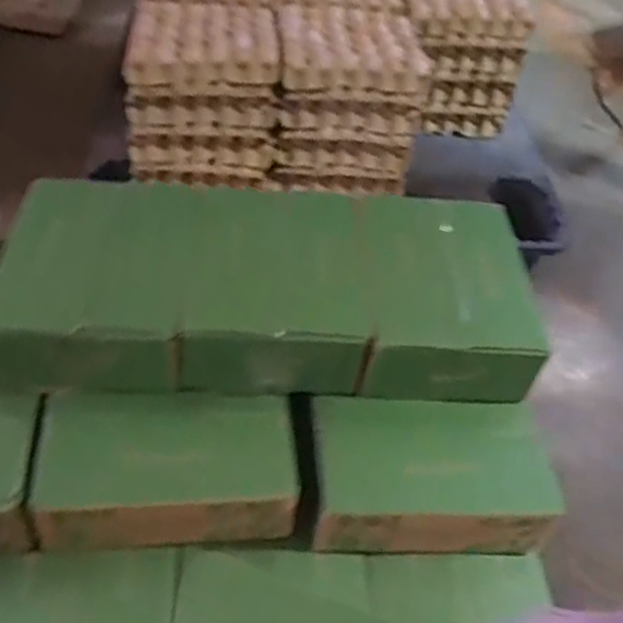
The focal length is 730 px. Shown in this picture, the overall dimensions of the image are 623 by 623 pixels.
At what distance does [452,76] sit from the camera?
2091 millimetres

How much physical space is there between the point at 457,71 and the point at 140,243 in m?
1.513

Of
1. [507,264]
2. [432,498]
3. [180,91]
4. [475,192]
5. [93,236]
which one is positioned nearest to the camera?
[432,498]

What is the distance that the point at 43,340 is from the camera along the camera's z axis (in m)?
0.736

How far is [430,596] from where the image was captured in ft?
2.587

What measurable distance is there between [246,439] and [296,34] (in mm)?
1307

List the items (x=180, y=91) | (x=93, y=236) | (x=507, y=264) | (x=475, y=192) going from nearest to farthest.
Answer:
(x=93, y=236) < (x=507, y=264) < (x=180, y=91) < (x=475, y=192)

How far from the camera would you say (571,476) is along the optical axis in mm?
1347

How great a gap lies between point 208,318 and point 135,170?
40.21 inches

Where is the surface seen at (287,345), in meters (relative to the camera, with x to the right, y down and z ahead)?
(-0.025, 0.035, 0.764)

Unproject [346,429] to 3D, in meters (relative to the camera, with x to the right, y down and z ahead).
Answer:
(0.038, 0.127, 0.787)

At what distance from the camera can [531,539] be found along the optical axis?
0.776m

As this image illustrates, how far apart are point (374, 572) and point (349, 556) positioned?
0.033 metres

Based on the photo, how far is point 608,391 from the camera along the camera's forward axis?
1.597 m

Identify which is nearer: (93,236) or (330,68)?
(93,236)

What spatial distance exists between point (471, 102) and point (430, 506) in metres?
1.614

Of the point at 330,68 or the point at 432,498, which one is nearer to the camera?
the point at 432,498

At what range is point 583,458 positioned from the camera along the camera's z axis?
1359mm

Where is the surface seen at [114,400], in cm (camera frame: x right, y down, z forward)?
(-20.8, 9.4, 76.7)

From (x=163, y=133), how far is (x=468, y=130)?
92.3cm

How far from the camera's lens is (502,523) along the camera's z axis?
0.755 metres

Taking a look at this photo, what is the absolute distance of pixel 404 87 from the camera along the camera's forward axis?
1.643 metres

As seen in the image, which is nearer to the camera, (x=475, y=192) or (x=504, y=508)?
(x=504, y=508)
